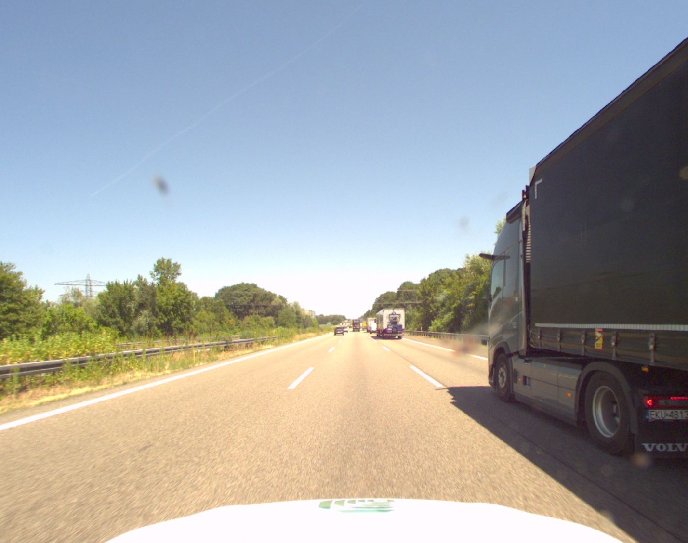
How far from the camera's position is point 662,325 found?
4.39 m

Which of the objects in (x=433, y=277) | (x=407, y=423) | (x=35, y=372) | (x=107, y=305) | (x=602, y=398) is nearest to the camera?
(x=602, y=398)

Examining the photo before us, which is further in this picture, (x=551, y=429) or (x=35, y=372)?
(x=35, y=372)

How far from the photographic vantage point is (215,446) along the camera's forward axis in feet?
19.5

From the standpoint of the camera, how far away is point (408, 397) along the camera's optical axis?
9.68m

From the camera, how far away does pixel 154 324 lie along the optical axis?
68063 millimetres

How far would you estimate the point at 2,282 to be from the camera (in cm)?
4143

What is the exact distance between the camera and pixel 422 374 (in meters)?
14.4

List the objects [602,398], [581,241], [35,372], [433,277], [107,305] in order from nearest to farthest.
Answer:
[602,398], [581,241], [35,372], [107,305], [433,277]

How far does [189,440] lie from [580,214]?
5990 mm

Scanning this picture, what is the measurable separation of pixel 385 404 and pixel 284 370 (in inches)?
316

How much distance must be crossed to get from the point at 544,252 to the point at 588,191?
1713 millimetres

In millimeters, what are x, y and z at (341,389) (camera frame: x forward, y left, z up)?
(11229, 33, -2880)

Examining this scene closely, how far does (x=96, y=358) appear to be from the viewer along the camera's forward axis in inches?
559

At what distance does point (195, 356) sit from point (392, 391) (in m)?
13.6

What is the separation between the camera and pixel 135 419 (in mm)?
7889

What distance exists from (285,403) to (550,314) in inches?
209

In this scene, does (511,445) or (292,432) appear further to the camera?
(292,432)

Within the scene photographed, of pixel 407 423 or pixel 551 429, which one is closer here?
pixel 551 429

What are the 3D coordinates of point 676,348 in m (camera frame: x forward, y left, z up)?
(4.11, -3.00, -0.69)

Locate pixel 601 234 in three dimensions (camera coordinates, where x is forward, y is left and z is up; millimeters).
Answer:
(5607, -3087, 423)

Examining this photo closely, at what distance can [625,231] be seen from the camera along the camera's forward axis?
510cm

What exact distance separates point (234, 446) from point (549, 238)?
552 centimetres
